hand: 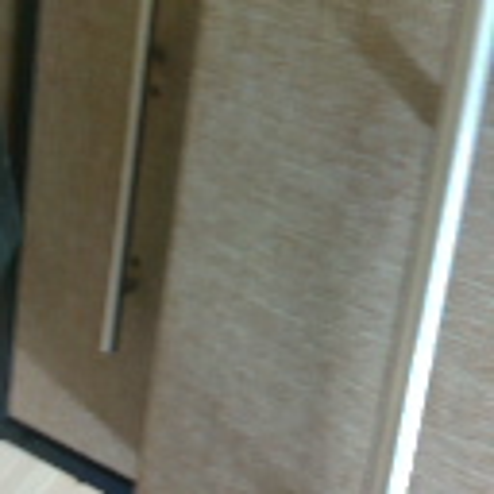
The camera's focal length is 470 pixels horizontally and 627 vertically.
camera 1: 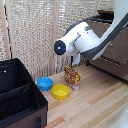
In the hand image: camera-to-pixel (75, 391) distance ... 16.3 in.
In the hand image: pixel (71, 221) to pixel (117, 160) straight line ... 2.2 in.
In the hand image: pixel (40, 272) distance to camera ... 16.0 in.
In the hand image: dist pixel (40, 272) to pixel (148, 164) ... 4.7 in.
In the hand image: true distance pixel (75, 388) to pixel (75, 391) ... 0.1 in.
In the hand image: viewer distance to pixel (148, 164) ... 15.0 in.
